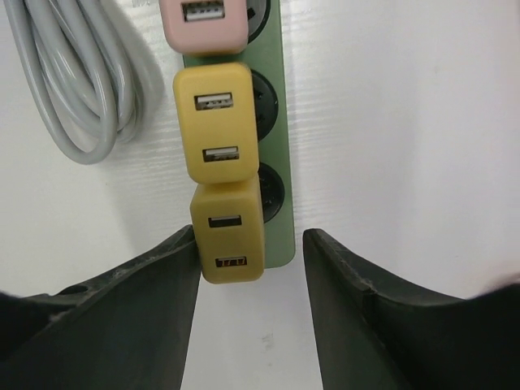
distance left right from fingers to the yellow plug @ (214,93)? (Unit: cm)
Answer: Left 1.2 centimeters.
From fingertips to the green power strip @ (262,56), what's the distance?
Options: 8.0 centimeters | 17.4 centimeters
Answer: 8.0 centimeters
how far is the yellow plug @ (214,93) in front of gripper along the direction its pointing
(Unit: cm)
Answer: 0.9 centimeters.
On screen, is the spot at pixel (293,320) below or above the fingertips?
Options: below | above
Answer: below
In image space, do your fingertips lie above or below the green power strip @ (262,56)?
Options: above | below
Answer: below
